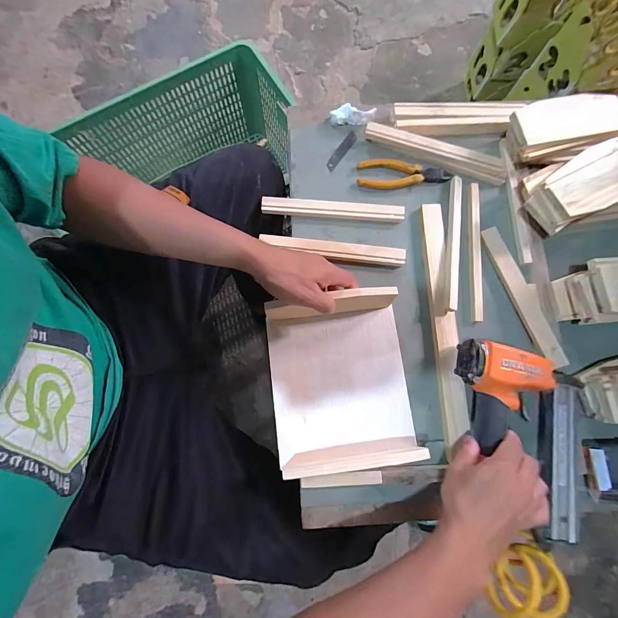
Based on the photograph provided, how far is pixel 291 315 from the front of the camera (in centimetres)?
45.8

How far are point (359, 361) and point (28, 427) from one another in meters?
0.365

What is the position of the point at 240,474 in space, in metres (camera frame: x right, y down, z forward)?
(-0.101, 0.241, 0.450)

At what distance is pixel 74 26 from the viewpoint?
1195 millimetres

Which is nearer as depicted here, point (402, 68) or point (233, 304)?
point (233, 304)

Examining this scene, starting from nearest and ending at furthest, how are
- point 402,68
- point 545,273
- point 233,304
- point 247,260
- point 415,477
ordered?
point 247,260, point 415,477, point 545,273, point 233,304, point 402,68

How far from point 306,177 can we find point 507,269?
13.87 inches

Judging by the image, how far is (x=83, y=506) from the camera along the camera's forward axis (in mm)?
366

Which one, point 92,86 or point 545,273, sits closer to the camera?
point 545,273

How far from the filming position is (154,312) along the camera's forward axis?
17.11 inches

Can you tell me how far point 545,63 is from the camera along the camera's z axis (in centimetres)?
79.4

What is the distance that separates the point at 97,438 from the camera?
0.349 m

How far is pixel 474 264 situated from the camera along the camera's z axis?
488mm

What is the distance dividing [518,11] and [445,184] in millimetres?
694

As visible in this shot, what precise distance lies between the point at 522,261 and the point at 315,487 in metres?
0.457

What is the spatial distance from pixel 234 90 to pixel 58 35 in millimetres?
928

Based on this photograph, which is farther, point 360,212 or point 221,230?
point 360,212

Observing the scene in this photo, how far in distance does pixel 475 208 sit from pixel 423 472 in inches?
15.98

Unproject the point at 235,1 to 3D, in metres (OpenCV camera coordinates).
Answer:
(-0.288, -1.200, 1.203)

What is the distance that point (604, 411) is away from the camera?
1.374ft

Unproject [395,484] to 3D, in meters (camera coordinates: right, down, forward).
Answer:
(0.116, 0.236, 0.416)

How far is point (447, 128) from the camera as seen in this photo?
0.525 meters

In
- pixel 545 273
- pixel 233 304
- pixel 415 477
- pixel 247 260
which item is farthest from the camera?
pixel 233 304
